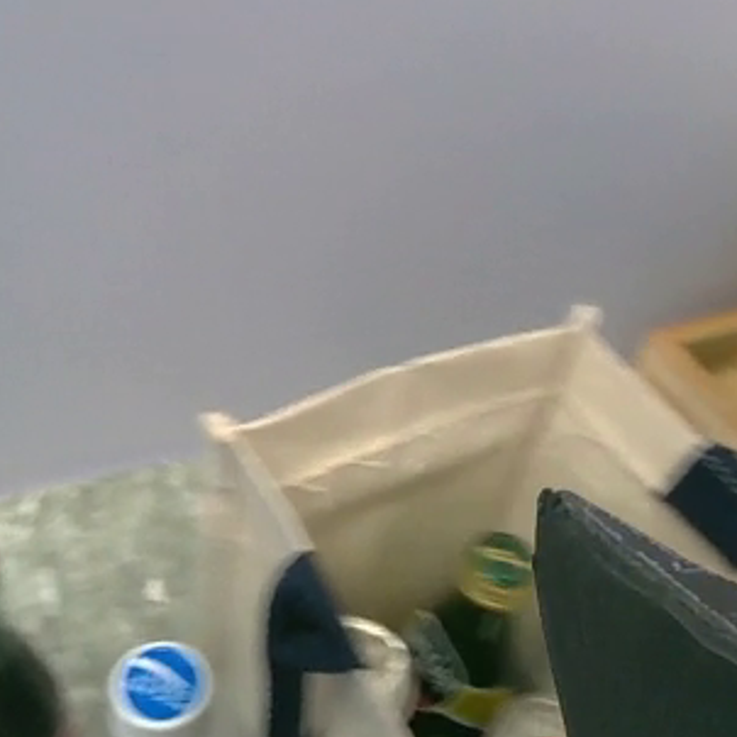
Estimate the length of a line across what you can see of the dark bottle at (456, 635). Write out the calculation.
Physical size ≈ 4.3 cm
Edges: (407, 626), (510, 646)
Size in the image = √((510 − 407)² + (646 − 626)²) = 105 px
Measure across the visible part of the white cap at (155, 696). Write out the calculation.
Physical size ≈ 3.1 cm
Edges: (108, 696), (211, 696)
Size in the image = 211 − 108 = 103 px
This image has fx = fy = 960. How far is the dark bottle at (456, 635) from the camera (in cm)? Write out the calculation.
Distance from the camera = focal length × physical size / size in the image = 960 × 4.3 / 105 = 39.3 cm
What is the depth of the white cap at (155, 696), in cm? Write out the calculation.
Distance from the camera = focal length × physical size / size in the image = 960 × 3.1 / 103 = 28.9 cm
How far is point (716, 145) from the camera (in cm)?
57.9
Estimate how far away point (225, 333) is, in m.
0.554
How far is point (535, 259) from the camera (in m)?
0.600
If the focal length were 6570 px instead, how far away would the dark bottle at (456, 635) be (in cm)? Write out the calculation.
Distance from the camera = focal length × physical size / size in the image = 6570 × 4.3 / 105 = 269.1 cm
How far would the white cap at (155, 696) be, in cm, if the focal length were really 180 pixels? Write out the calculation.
Distance from the camera = focal length × physical size / size in the image = 180 × 3.1 / 103 = 5.4 cm
